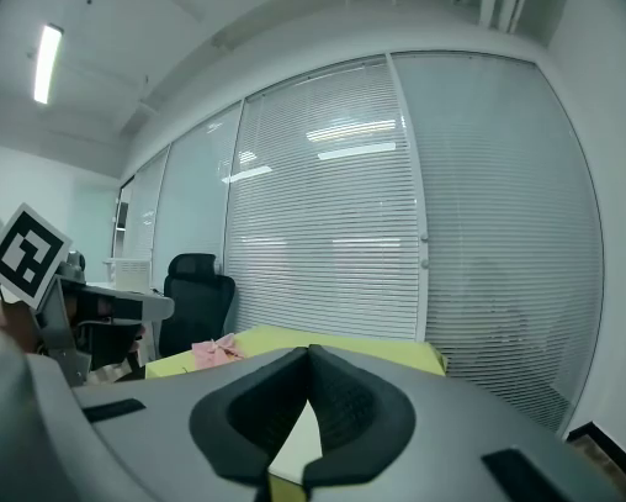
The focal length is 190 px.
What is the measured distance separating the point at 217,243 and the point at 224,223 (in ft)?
0.45

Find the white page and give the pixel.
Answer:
(298, 440)

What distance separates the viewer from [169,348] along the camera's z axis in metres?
0.84

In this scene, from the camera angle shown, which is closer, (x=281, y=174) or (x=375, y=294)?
(x=375, y=294)

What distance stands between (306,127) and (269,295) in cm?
95.2

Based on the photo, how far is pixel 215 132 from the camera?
1275 mm

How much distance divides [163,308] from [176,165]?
6.294 feet

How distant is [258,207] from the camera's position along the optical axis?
1006 mm

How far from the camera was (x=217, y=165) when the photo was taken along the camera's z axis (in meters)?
1.19

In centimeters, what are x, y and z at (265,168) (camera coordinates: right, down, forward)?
(-27.8, -48.4, 102.0)

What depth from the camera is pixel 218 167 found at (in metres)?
1.19

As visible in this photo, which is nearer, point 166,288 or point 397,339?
point 397,339

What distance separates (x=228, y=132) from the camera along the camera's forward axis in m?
1.20

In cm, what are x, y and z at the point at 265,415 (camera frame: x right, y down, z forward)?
(-2.0, 6.8, 6.1)

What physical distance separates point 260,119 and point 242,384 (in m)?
1.45

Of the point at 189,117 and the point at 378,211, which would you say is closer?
the point at 378,211

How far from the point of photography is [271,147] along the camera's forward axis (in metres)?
1.02

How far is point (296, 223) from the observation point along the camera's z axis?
2.969 ft
